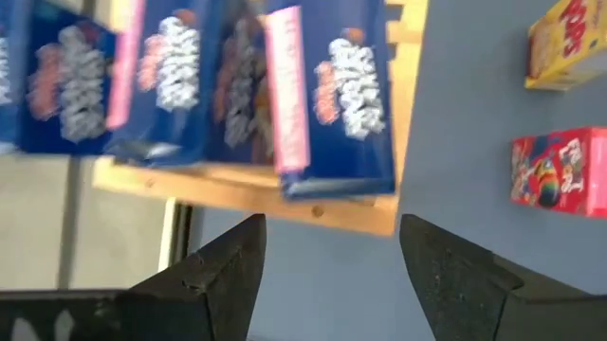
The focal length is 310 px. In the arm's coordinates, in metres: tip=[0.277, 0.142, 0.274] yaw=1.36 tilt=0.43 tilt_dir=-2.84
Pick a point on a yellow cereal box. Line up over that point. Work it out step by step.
Yellow cereal box: pixel (567, 34)
Going straight down, the gripper lands at: (355, 203)
Gap right in the image ≈ 0.187 m
Gap up in the image ≈ 0.150 m
Image right, in the arm's axes = (cos(yaw), sin(yaw)) = (cos(1.36), sin(1.36)) = (0.209, 0.978)
Image up, in the arm's axes = (-sin(yaw), cos(yaw)) = (-0.978, 0.209)
Move = gap right · image right + gap up · image up = 0.187 · (0.209, 0.978) + 0.150 · (-0.978, 0.209) = (-0.108, 0.214) m
Goal = tip + move = (0.277, 0.142) + (-0.108, 0.214) = (0.169, 0.356) m
Distance to move = √((-0.108)² + 0.214²) = 0.240 m
Lined up to begin with (within 0.02 m)? 0.240 ≥ 0.02, so no
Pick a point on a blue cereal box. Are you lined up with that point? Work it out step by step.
Blue cereal box: pixel (325, 34)
Going straight down, the gripper lands at: (355, 203)
Gap right in the image ≈ -0.001 m
Gap up in the image ≈ 0.063 m
Image right, in the arm's axes = (cos(yaw), sin(yaw)) = (cos(1.36), sin(1.36)) = (0.209, 0.978)
Image up, in the arm's axes = (-sin(yaw), cos(yaw)) = (-0.978, 0.209)
Move = gap right · image right + gap up · image up = -0.001 · (0.209, 0.978) + 0.063 · (-0.978, 0.209) = (-0.062, 0.012) m
Goal = tip + move = (0.277, 0.142) + (-0.062, 0.012) = (0.215, 0.154) m
Distance to move = √((-0.062)² + 0.012²) = 0.063 m
Lined up (within 0.02 m)? 0.063 ≥ 0.02, so no
